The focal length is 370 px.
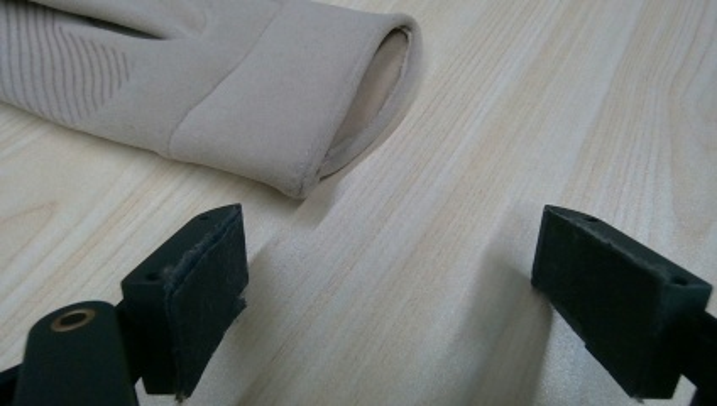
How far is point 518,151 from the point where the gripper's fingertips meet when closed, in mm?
52

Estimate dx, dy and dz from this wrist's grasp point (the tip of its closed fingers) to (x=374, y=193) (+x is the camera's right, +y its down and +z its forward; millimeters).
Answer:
(-5, -10, 3)

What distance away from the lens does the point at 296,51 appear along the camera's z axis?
13.1cm

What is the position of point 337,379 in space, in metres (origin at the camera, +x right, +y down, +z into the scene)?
(-0.005, 0.044, 0.092)

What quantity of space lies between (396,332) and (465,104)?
85 millimetres

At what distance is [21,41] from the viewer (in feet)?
0.433

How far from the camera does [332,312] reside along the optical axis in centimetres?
10.0

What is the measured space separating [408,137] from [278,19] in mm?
69

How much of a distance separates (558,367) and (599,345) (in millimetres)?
25

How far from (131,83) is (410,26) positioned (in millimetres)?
102

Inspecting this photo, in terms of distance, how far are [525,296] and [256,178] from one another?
0.276ft

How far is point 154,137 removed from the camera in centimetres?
11.5

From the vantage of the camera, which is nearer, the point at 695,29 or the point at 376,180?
the point at 376,180

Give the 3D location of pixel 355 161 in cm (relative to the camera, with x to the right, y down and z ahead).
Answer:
(-0.1, -1.4, 12.2)

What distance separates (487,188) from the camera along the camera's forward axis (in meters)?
0.118

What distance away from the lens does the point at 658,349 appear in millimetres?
61

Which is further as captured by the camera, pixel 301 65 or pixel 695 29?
pixel 695 29

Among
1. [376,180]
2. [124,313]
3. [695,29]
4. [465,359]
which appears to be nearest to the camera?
[124,313]

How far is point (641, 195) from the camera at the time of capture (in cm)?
11.7

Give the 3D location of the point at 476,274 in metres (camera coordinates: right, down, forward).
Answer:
(0.033, 0.020, 0.105)

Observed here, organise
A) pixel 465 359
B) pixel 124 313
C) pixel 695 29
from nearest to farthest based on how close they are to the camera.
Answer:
pixel 124 313 < pixel 465 359 < pixel 695 29

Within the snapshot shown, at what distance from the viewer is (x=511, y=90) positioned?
0.137 metres

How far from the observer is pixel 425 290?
103mm

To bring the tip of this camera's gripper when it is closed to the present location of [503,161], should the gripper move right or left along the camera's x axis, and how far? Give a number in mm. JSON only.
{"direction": "right", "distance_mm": 39}

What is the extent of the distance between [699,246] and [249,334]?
5.24 inches

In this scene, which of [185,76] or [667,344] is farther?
[185,76]

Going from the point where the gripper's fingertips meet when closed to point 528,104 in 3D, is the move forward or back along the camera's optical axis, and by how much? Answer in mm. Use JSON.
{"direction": "forward", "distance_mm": 21}
